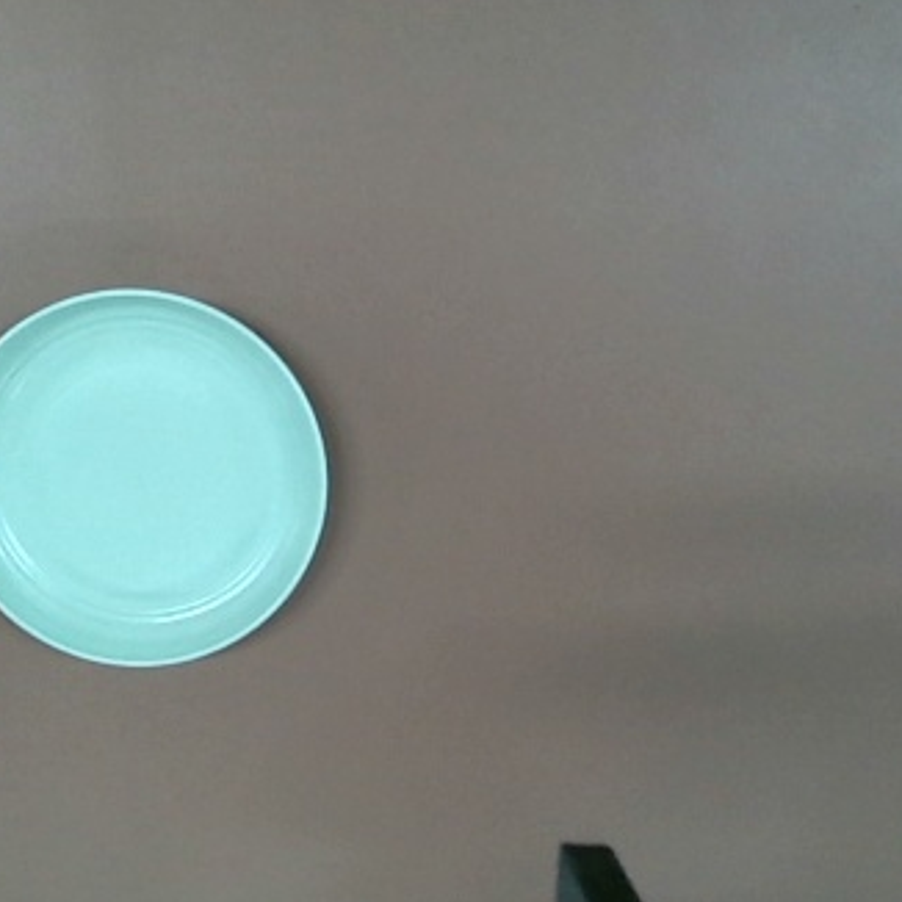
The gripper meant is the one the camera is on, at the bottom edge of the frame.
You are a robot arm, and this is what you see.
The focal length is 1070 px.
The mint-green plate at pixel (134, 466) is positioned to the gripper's left.
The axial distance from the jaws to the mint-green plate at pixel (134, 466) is 41.3cm.
